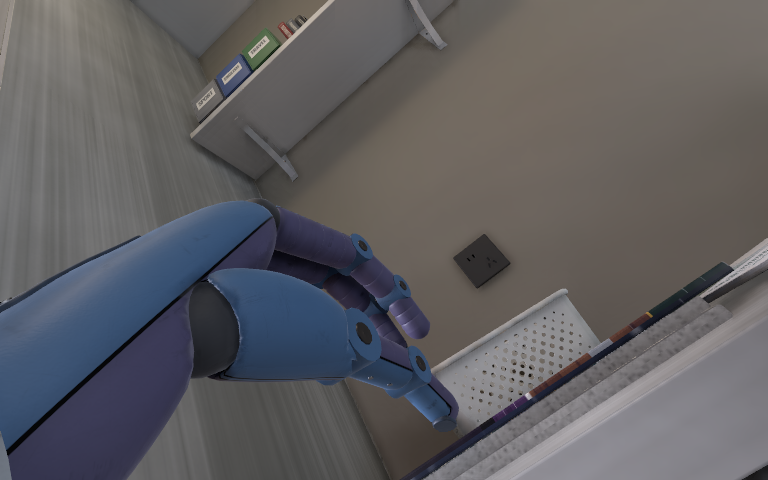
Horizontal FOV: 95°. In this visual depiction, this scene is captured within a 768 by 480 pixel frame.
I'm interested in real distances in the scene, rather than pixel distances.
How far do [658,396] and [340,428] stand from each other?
0.663 m

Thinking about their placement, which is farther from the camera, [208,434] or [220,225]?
[208,434]

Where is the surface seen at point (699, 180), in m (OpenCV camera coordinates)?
(0.561, -0.106, 0.633)

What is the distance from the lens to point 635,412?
0.329 ft

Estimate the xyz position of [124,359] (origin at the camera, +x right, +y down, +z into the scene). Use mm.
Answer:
(-44, 20, 61)

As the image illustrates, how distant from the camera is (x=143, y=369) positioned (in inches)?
2.47

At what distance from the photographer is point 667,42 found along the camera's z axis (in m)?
0.737

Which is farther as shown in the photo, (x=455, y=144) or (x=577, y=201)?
(x=455, y=144)

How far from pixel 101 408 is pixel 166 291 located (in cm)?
2.4

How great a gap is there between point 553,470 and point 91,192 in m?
0.681

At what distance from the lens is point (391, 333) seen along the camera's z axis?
191 mm

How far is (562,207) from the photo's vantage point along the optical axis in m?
0.719

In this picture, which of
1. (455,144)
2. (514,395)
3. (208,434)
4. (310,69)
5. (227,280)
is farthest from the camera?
(310,69)

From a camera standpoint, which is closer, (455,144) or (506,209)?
(506,209)

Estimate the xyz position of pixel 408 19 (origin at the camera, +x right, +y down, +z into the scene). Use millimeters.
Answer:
(70, -626, 1011)

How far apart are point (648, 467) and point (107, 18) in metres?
1.509

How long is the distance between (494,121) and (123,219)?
0.778 metres

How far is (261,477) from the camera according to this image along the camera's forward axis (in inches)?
18.07

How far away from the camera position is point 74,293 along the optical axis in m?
0.064

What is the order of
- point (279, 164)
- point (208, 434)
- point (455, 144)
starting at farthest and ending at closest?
point (279, 164)
point (455, 144)
point (208, 434)

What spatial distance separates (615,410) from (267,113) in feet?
3.510

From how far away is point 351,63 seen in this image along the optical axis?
3.357 feet

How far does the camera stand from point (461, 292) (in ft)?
2.462
